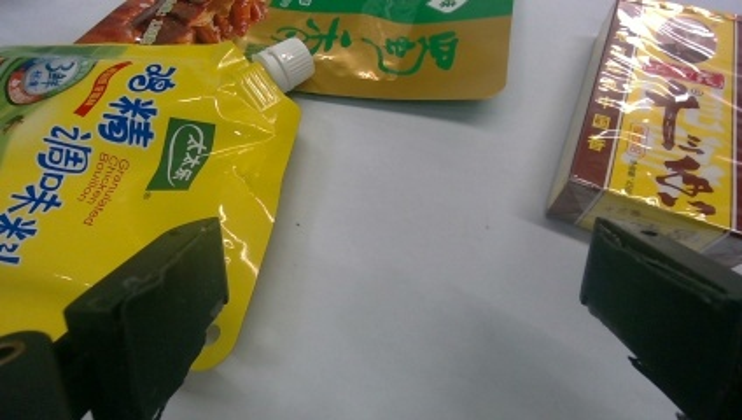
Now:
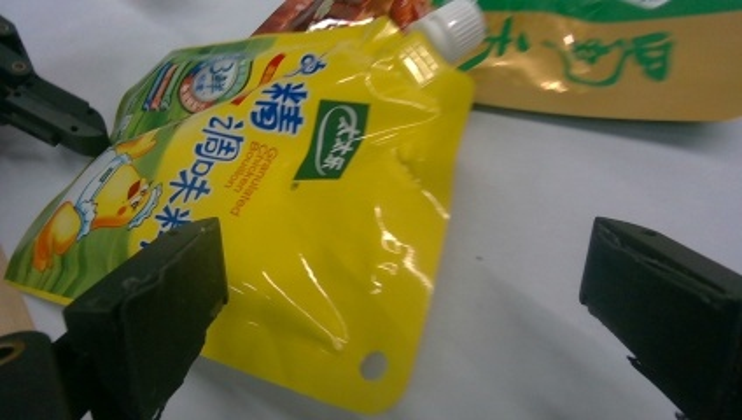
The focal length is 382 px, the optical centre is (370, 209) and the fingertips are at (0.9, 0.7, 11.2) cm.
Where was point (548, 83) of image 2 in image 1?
[365, 72]
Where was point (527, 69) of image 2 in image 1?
[349, 61]
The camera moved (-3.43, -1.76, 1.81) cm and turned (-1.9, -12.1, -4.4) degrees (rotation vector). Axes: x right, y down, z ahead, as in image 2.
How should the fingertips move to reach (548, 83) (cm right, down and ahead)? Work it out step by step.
Match in image 1: (365, 72)
Lens distortion: small
Corrected for the turn = (365, 72) rotated by (1.9, 12.1, 4.4) degrees = (459, 57)
Shift in x = 459 - 548 = -89 px
Pixels from centre = 459 - 370 = 89 px
Depth = (focal length * move right - pixels from centre * move ahead) / shift = (382 * (-3.43) - 89 * 1.81) / (-89) = (-1310.26 - 161.09) / (-89) = -1471.35 / (-89) = 16.5 cm
Right of the camera = (x - centre x) * depth / focal length = (548 - 370) * 16.5 / 382 = 7.7 cm
Down from the camera = (y - centre y) * depth / focal length = (83 - 209) * 16.5 / 382 = -5.4 cm
Offset = (right, down, depth) - fingertips = (7.7, -5.4, 16.5) - (0.9, 0.7, 11.2) = (6.8, -6.1, 5.3) cm
Would the fingertips close on that exact spot? no
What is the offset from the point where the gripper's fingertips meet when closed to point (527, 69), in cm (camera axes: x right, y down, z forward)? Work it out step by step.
Match in image 1: (349, 61)
Lens distortion: small
Corrected for the turn = (349, 61) rotated by (1.9, 12.1, 4.4) degrees = (443, 46)
Shift in x = 443 - 527 = -84 px
Pixels from centre = 443 - 370 = 73 px
Depth = (focal length * move right - pixels from centre * move ahead) / shift = (382 * (-3.43) - 73 * 1.81) / (-84) = (-1310.26 - 132.13) / (-84) = -1442.39 / (-84) = 17.2 cm
Right of the camera = (x - centre x) * depth / focal length = (527 - 370) * 17.2 / 382 = 7.1 cm
Down from the camera = (y - centre y) * depth / focal length = (69 - 209) * 17.2 / 382 = -6.3 cm
Offset = (right, down, depth) - fingertips = (7.1, -6.3, 17.2) - (0.9, 0.7, 11.2) = (6.2, -7.0, 6.0) cm
Would the fingertips close on that exact spot? no
